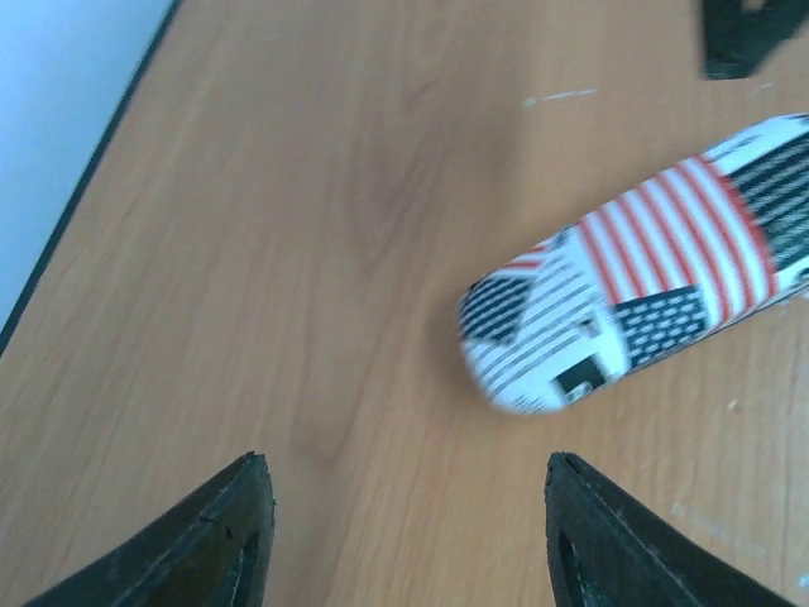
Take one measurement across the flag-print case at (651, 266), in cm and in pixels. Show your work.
True size ≈ 5.7 cm
Edge pixels: (617, 198), (689, 343)
Size in pixels = √((689 − 617)² + (343 − 198)²) = 162 px
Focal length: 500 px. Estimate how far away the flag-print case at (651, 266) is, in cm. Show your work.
Distance = focal length × true size / size in pixels = 500 × 5.7 / 162 = 17.6 cm
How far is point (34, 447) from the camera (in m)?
0.24
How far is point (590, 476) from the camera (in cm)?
8.0
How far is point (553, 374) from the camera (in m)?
0.16
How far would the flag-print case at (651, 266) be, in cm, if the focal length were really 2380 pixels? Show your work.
Distance = focal length × true size / size in pixels = 2380 × 5.7 / 162 = 83.7 cm
